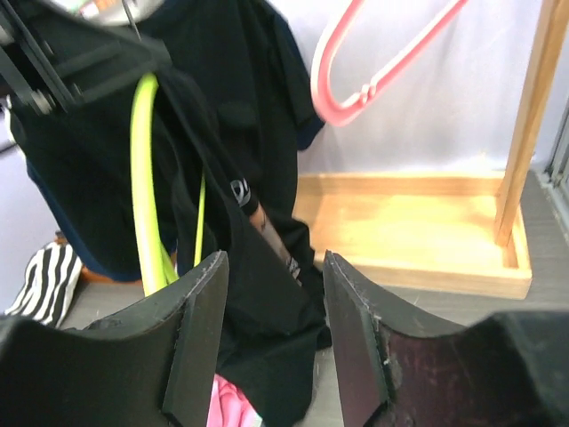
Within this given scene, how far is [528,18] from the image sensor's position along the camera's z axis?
1.785 feet

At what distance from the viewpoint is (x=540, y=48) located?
0.359 meters

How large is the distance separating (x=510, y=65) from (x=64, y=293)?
0.967 meters

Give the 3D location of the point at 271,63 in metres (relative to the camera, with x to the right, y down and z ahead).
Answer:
(-0.013, -0.240, 0.543)

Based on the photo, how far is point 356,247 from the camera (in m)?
0.658

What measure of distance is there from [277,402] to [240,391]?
6.2cm

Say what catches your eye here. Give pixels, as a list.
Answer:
- shirt [258, 107]
- green hanger [145, 178]

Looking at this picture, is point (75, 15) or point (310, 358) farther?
point (310, 358)

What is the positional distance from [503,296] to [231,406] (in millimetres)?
426

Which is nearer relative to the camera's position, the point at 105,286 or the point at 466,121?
the point at 466,121

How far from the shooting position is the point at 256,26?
0.511 metres

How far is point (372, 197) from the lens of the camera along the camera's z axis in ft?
2.428

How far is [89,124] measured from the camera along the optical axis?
37.5 centimetres

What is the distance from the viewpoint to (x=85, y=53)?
0.248 meters

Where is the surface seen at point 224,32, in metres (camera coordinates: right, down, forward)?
(-0.076, -0.254, 0.476)

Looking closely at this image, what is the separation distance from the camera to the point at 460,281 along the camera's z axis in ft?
1.723

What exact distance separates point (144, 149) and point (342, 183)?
0.593m

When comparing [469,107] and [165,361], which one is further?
[469,107]
